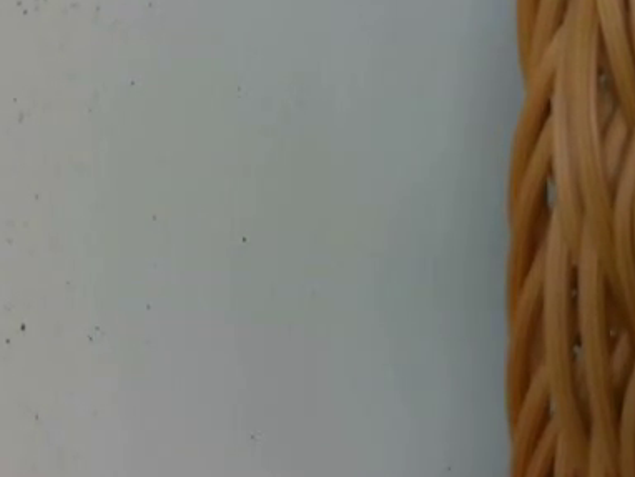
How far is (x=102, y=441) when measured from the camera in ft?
0.668

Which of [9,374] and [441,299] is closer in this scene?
[9,374]

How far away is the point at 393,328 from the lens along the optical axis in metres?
0.248

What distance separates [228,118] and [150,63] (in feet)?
0.069

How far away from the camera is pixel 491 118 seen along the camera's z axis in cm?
26.3

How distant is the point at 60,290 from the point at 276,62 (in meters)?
0.070

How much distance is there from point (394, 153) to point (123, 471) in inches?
3.86

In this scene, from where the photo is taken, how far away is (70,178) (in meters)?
0.198

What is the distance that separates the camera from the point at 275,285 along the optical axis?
228 mm

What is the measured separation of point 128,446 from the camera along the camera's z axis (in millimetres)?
207

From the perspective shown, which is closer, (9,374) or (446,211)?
(9,374)

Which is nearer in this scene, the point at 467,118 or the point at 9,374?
the point at 9,374

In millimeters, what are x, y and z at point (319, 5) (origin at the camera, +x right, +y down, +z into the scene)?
(0, -52, 232)

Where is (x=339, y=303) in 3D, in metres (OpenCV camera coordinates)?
(0.005, 0.015, 0.238)

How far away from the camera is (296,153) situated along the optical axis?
0.753 feet

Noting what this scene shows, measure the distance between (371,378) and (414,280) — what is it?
0.088ft

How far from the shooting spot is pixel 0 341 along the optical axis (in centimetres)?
19.1

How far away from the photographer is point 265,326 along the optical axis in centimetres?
22.6

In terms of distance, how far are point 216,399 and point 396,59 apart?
9.1cm

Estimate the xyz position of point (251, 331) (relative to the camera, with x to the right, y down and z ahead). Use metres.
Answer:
(-0.015, 0.021, 0.224)

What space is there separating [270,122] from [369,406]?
73 millimetres
